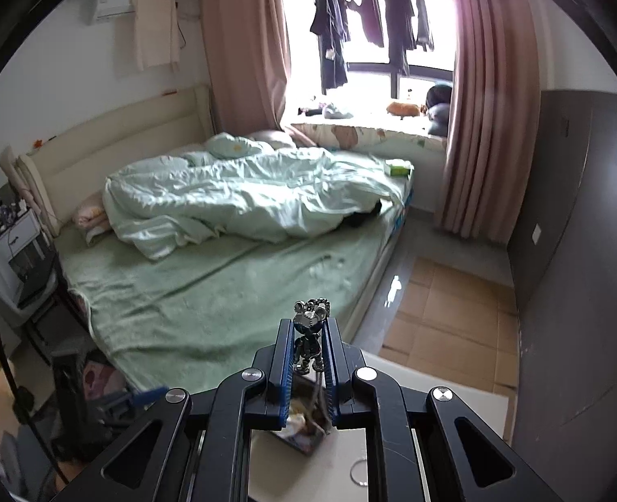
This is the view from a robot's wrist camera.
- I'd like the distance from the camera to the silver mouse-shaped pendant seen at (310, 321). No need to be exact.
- 0.12 m
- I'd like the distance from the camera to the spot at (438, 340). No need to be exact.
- 0.94 m
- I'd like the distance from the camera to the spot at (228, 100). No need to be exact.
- 1.88 m
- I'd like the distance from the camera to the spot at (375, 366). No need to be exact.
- 0.45 m
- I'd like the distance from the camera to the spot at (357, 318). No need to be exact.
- 0.86 m
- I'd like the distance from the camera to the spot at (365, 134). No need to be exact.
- 1.62 m
